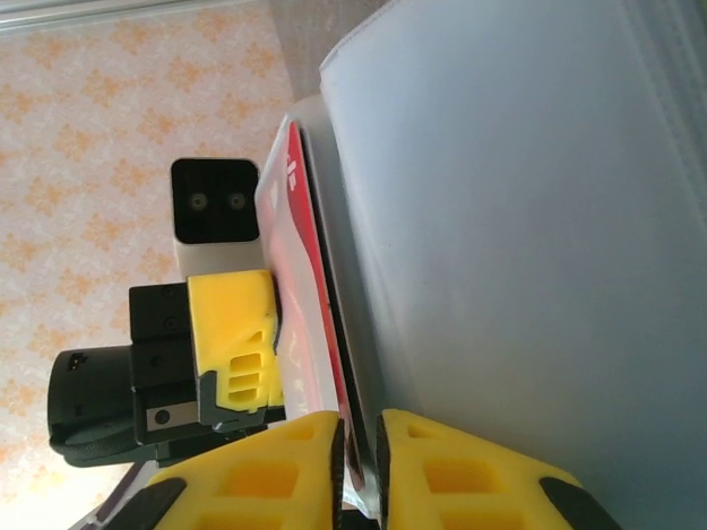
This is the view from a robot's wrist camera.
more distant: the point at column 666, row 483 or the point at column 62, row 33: The point at column 62, row 33
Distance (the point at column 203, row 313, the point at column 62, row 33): 73 centimetres
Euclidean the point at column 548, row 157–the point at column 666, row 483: 6 centimetres
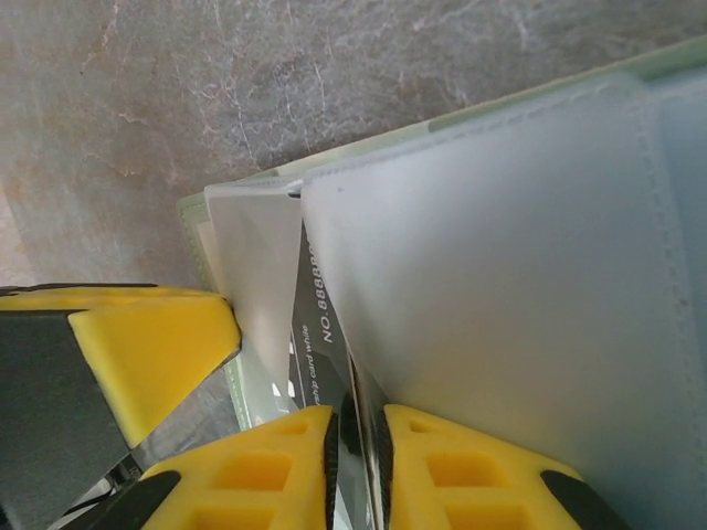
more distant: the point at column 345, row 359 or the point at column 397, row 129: The point at column 345, row 359
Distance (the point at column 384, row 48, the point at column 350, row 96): 1 centimetre
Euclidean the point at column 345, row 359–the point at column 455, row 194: 5 centimetres
